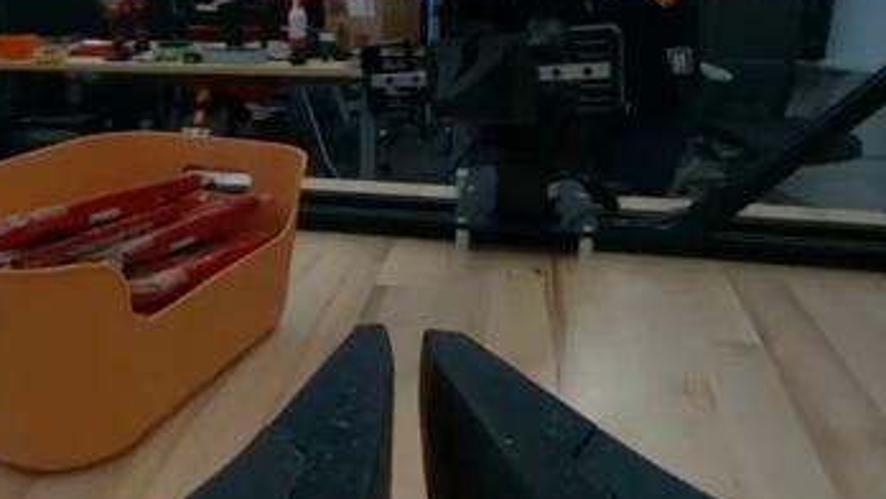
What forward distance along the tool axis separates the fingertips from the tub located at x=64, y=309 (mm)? approx. 252 millimetres
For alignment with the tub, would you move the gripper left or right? left
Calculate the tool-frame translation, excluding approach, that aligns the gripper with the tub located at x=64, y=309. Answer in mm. left 141 millimetres, down 112 millimetres
